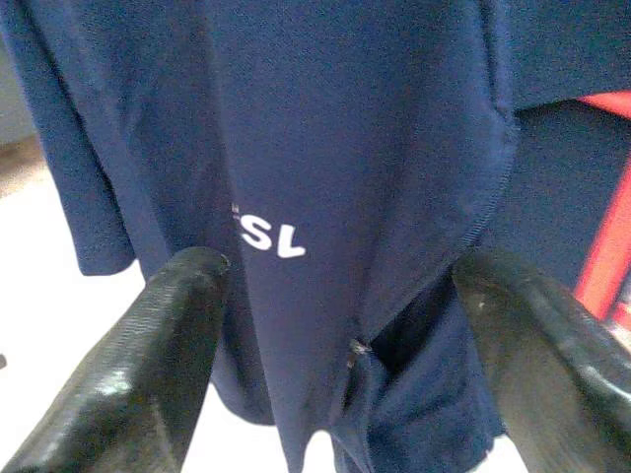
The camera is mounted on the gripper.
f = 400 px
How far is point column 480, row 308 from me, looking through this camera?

approximately 87 mm

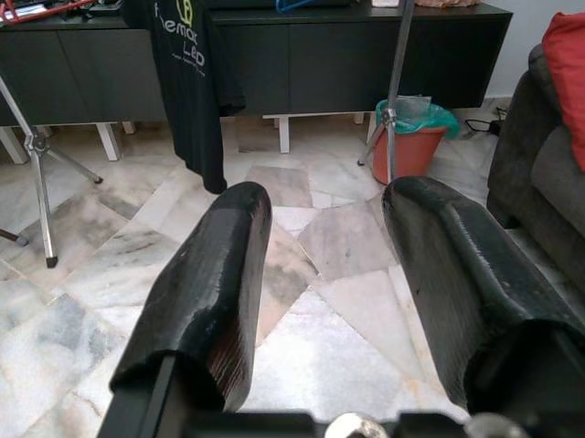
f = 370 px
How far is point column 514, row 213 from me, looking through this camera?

approximately 1024 mm

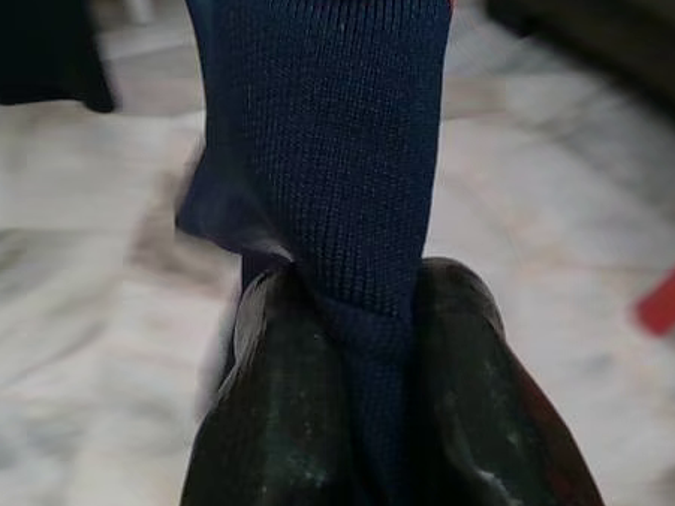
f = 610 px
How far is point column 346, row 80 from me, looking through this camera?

approximately 71 mm

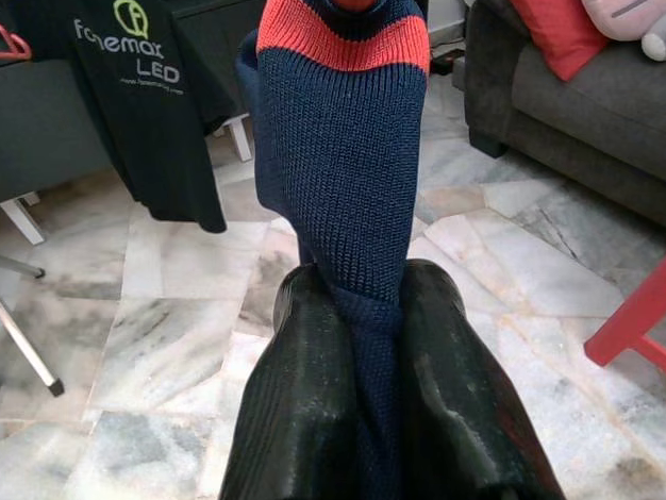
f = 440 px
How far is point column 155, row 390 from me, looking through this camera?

approximately 885 mm

